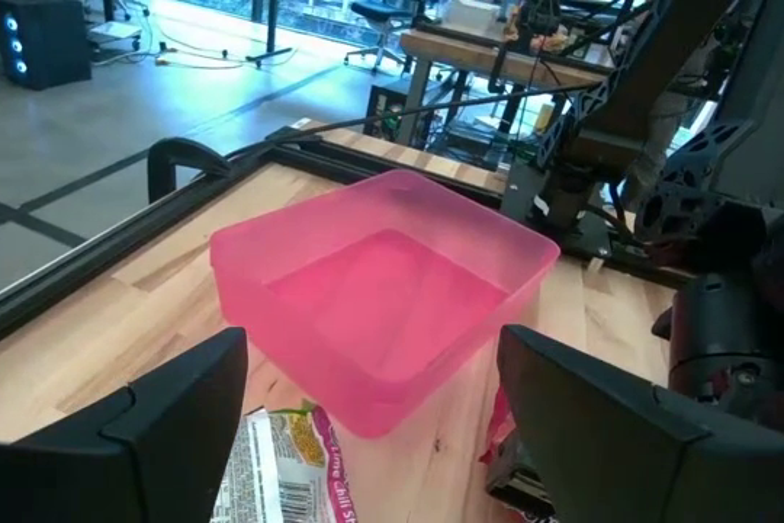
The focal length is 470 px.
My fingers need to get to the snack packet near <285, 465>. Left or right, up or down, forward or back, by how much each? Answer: left: 1.5 inches, down: 4.7 inches and forward: 3.6 inches
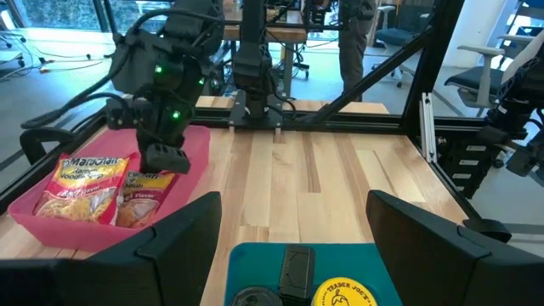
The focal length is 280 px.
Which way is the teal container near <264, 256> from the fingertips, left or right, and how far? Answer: left: 0.8 inches
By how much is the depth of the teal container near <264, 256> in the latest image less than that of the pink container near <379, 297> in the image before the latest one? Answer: 4.8 inches
